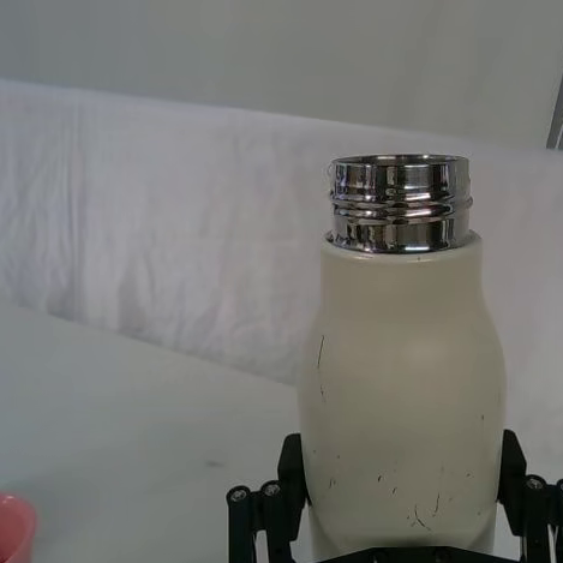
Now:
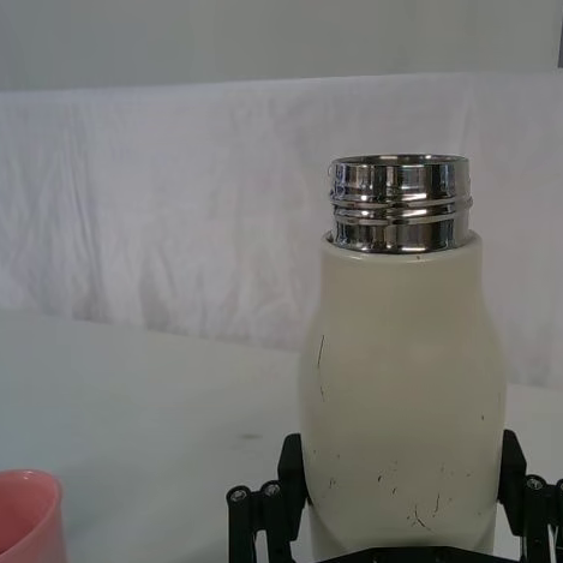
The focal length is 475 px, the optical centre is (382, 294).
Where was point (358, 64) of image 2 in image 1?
[363, 101]
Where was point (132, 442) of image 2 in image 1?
[98, 456]
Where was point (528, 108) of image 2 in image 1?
[516, 181]
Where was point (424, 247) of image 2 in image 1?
moved
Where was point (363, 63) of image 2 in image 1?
[367, 101]
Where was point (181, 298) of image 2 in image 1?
[160, 306]
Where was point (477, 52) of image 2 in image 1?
[476, 109]
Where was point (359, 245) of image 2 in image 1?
moved
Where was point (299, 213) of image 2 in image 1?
[288, 243]
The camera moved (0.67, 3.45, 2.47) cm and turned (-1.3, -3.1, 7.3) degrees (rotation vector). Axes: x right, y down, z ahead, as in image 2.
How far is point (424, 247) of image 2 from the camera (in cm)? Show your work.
Match in image 1: it moved, so can't triangulate
Estimated depth ≈ 12.8 cm
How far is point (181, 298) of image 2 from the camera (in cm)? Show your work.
Match in image 1: (160, 306)
Lens distortion: small
Corrected for the turn = (160, 306) rotated by (1.3, 3.1, -7.3) degrees = (193, 321)
Disparity in y = 321 - 298 = 23 px
Pixels from centre = 321 - 294 = 27 px
Depth = (focal length × move down - pixels from centre × move ahead) / disparity = (475 × 3.45 - 27 × 2.47) / 23 = (1638.75 - 66.69) / 23 = 1572.06 / 23 = 68.4 cm
